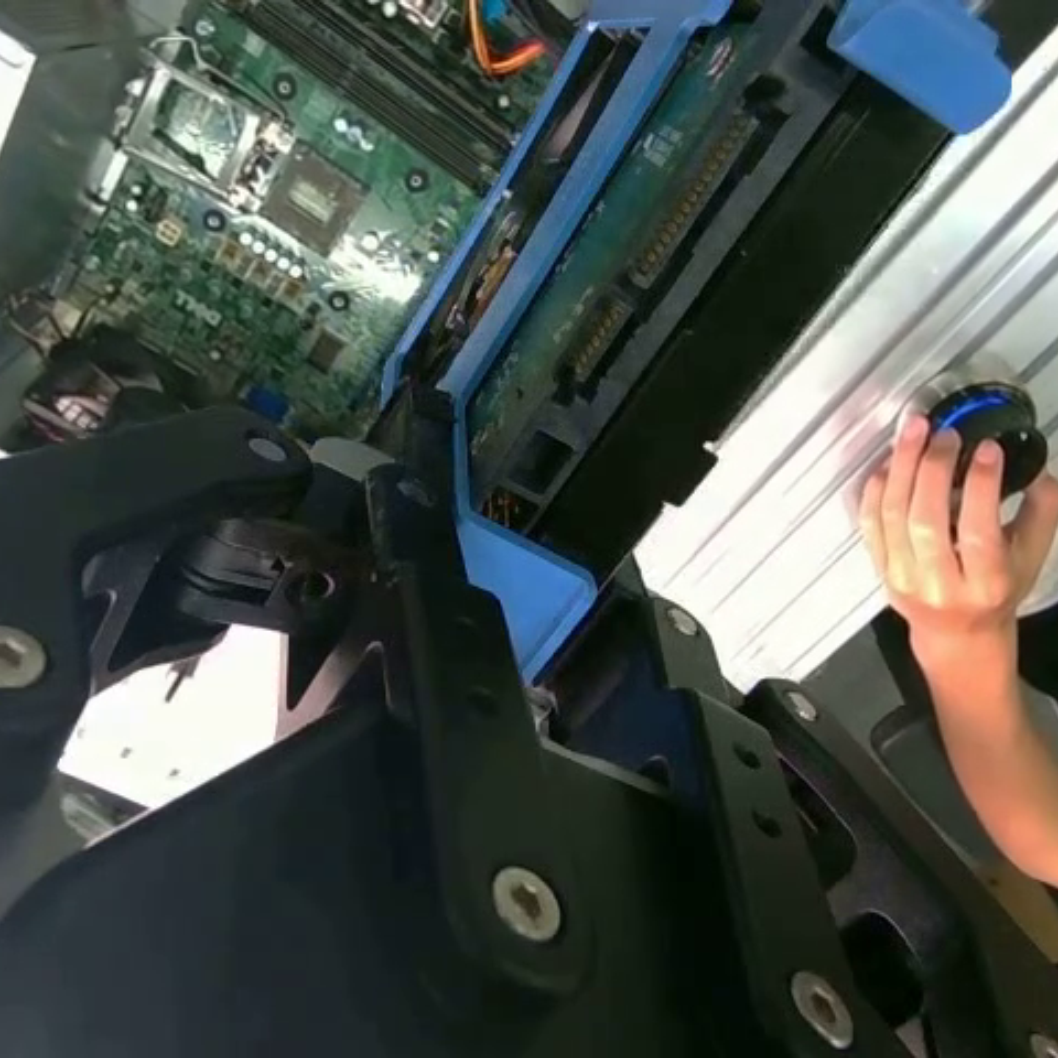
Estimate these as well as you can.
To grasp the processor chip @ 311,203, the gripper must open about 4.1 centimetres.
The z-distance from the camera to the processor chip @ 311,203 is 43.8 centimetres.
